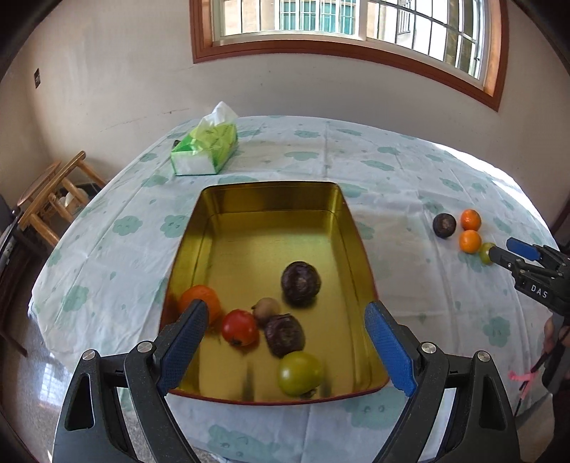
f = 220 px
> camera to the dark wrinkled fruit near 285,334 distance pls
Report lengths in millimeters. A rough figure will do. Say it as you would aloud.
one hundred sixty-six millimetres
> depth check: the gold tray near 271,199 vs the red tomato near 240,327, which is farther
the gold tray
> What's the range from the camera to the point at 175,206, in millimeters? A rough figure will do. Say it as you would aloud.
three hundred eleven millimetres
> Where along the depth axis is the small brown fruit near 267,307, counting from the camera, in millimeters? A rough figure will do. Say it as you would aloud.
one hundred eighty-four millimetres
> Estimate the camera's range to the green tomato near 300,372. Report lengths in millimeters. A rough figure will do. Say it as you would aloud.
one hundred thirty-six millimetres
